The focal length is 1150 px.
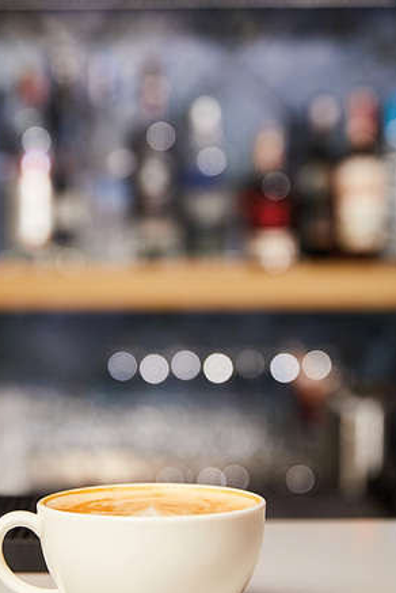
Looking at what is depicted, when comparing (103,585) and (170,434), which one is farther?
(170,434)

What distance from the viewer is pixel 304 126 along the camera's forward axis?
2134mm

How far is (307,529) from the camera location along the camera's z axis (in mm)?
882

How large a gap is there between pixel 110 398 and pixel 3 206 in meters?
0.42

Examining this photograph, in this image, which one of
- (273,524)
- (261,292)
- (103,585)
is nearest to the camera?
(103,585)

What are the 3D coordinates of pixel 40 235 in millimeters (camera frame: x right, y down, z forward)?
(-265, -102, 1916)

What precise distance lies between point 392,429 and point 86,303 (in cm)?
64

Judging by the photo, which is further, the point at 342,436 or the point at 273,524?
the point at 342,436

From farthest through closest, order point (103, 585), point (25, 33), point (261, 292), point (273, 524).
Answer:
point (25, 33) > point (261, 292) > point (273, 524) > point (103, 585)

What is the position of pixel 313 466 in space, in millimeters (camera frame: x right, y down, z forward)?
(194, 285, 1944)

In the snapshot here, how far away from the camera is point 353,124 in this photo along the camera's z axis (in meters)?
2.02

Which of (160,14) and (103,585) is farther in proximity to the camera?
(160,14)

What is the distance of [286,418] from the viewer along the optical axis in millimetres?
2122

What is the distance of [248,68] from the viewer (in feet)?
7.01

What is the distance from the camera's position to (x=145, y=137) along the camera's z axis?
2.07 metres

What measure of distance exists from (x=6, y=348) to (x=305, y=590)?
1.52 meters

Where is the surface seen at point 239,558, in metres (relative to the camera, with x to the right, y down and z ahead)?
(0.02, 0.13, 0.56)

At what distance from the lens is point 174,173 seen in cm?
204

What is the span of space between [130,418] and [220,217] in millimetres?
388

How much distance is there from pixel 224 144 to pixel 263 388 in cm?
46

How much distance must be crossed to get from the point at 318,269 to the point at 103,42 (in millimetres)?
641

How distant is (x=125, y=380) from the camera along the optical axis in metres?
2.13

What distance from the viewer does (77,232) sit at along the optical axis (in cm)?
196
